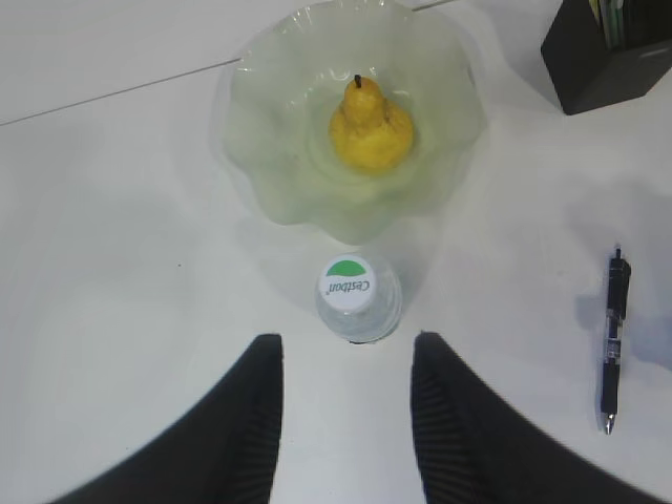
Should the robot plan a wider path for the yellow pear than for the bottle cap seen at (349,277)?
Yes
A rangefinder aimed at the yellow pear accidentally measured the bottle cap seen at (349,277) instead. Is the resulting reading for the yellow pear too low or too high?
Too low
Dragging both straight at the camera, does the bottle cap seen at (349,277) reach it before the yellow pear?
Yes
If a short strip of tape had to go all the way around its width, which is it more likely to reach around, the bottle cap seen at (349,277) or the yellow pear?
The bottle cap
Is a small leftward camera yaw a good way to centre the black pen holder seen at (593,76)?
No
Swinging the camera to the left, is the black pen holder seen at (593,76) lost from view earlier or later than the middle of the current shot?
Earlier
